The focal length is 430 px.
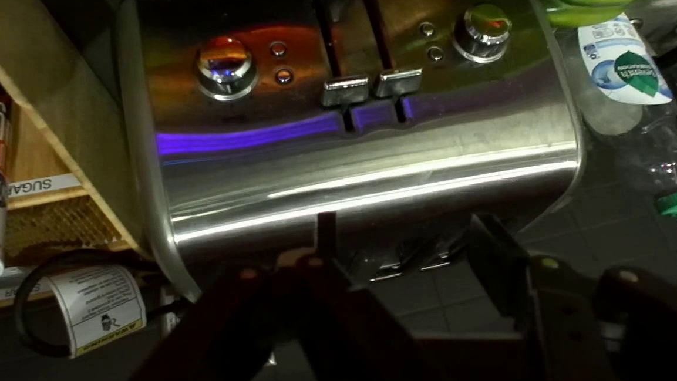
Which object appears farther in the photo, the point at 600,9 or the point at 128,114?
the point at 600,9

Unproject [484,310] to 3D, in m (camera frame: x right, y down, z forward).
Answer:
(0.162, 0.134, 0.482)

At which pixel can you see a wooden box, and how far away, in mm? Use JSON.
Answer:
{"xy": [64, 113], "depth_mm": 281}

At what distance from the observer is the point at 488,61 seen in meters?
0.284

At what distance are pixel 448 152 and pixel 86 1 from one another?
0.263m

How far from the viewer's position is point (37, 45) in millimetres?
265

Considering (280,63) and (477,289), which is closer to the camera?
(280,63)

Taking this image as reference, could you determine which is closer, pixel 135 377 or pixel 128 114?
pixel 135 377

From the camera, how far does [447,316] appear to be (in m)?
0.476

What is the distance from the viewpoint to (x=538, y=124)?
0.280m

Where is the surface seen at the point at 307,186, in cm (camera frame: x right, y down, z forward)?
(-1.8, -0.2, 25.0)

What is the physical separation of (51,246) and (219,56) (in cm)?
22.7

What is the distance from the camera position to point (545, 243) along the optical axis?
0.520 metres

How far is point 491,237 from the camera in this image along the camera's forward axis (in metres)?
0.147

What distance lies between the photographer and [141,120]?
0.793 ft

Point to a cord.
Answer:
[20, 316]

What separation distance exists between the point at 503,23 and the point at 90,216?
32.5 centimetres

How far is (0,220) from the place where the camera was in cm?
22.3

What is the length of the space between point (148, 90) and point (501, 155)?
8.52 inches
